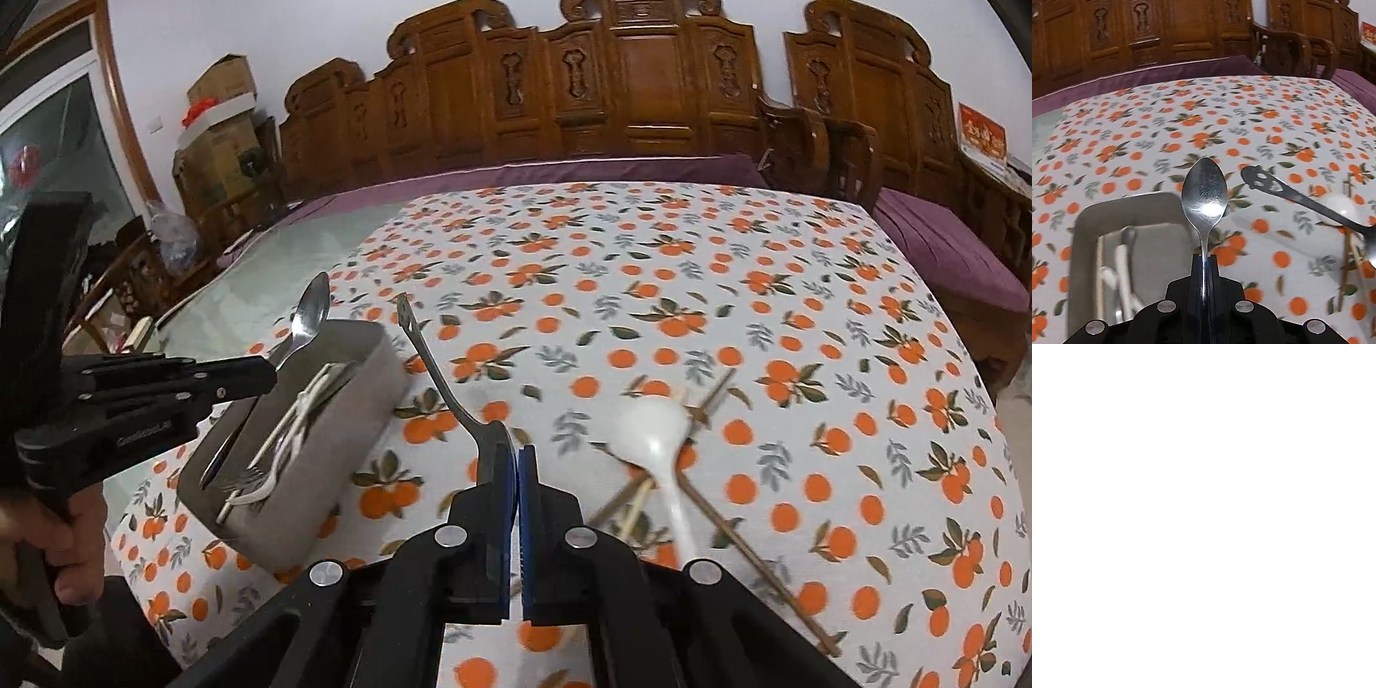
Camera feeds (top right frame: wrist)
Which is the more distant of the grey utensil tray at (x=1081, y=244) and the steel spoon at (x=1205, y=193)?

the grey utensil tray

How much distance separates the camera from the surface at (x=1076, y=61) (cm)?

102.9 cm

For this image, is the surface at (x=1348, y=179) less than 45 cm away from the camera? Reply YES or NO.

YES

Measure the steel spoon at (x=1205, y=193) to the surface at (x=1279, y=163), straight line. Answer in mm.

240 mm

